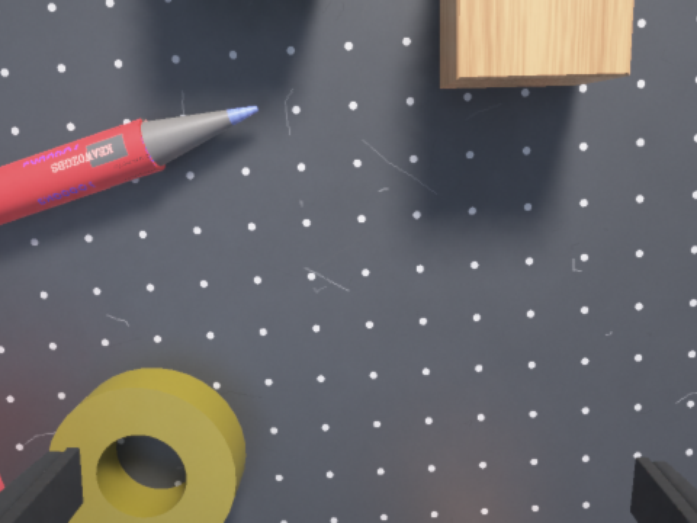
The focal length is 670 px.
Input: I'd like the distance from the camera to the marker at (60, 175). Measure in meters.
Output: 0.218 m
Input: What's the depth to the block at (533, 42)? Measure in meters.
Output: 0.177 m
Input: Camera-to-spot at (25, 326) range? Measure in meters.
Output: 0.248 m
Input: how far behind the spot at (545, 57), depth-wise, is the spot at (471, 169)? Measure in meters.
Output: 0.053 m
